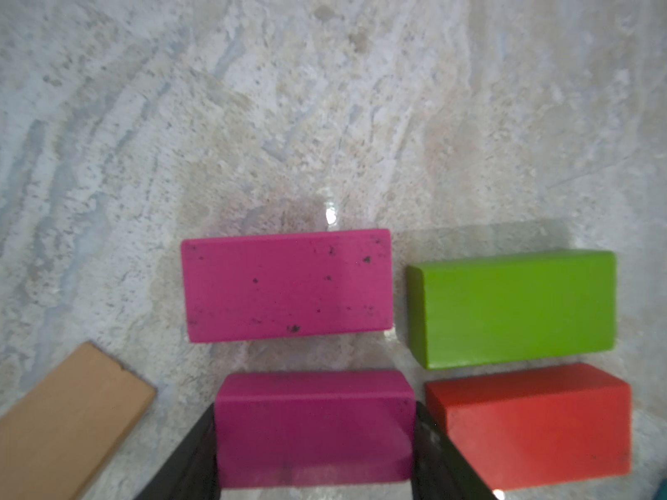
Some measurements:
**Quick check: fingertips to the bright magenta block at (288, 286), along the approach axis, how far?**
6 mm

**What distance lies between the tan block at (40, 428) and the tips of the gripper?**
80 mm

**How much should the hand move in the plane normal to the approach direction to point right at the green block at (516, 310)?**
60 mm to the right, then 36 mm up

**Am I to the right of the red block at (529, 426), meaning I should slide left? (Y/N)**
N

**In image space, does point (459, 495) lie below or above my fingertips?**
below

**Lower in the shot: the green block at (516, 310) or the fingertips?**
the fingertips

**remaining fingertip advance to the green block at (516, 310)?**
6 mm

